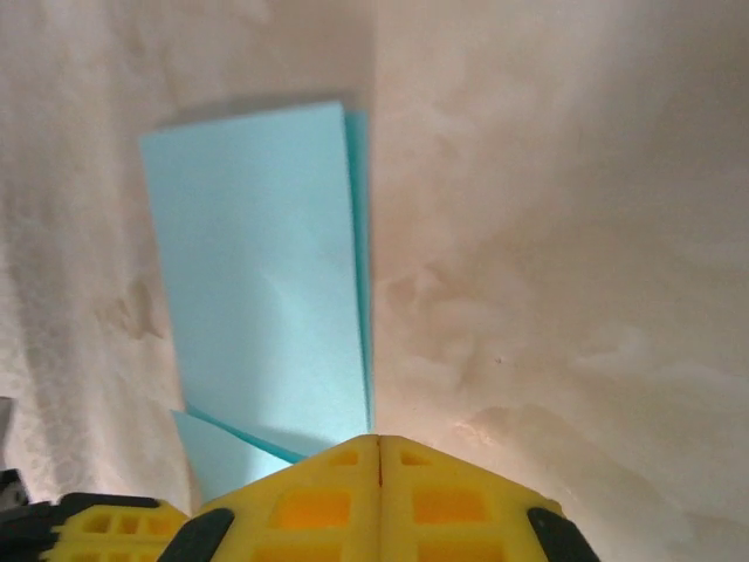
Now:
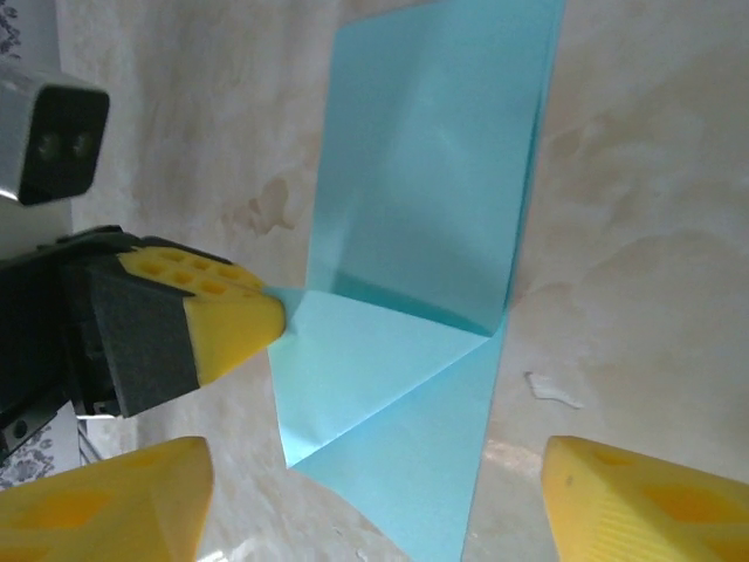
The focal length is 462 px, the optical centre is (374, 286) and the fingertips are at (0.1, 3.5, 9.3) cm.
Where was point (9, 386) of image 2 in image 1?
out of view
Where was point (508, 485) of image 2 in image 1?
out of view
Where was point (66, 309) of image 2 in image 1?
out of view
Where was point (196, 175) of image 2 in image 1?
[63, 265]
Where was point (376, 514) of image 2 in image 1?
out of view
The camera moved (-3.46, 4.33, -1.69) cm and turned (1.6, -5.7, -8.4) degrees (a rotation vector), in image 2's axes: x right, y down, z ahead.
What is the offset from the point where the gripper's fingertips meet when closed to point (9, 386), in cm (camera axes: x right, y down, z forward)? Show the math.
Match in image 1: out of view, so can't triangulate
Estimated depth ≈ 14.5 cm
Right of the camera ≈ -11.6 cm
Down from the camera ≈ 3.2 cm
Offset = (right, down, depth) - fingertips = (-11.6, 3.2, 14.5) - (0.1, 3.5, 9.3) = (-11.7, -0.3, 5.2) cm
Would closing now pinch that exact spot? no
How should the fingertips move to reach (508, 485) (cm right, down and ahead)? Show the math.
Match in image 1: out of view, so can't triangulate
Estimated depth ≈ 14.3 cm
Right of the camera = (x - centre x) × depth / focal length = (508 - 374) × 14.3 / 462 = 4.1 cm
Down from the camera = (y - centre y) × depth / focal length = (485 - 286) × 14.3 / 462 = 6.2 cm
Offset = (right, down, depth) - fingertips = (4.1, 6.2, 14.3) - (0.1, 3.5, 9.3) = (4.0, 2.7, 5.0) cm
Would closing now pinch that exact spot? no
